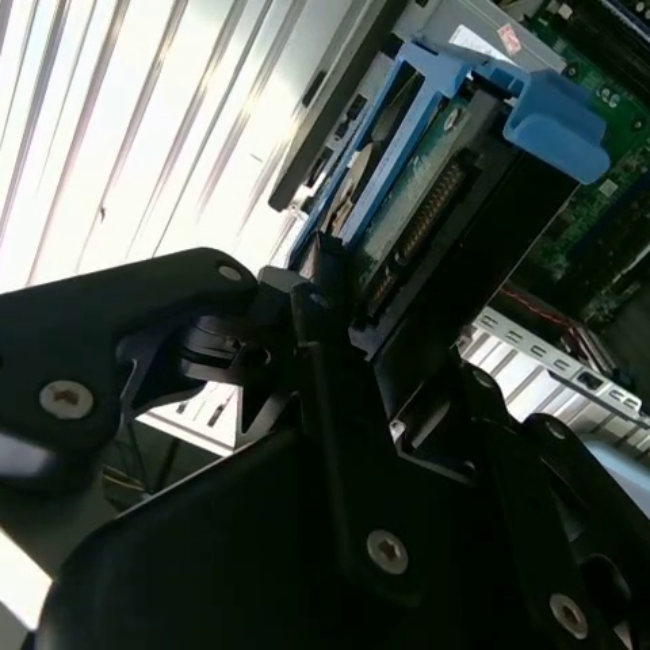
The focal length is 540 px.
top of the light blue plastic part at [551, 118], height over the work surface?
38.4 centimeters

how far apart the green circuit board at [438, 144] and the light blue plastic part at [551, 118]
3.2 centimeters

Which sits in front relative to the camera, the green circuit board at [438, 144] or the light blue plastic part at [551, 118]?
the light blue plastic part

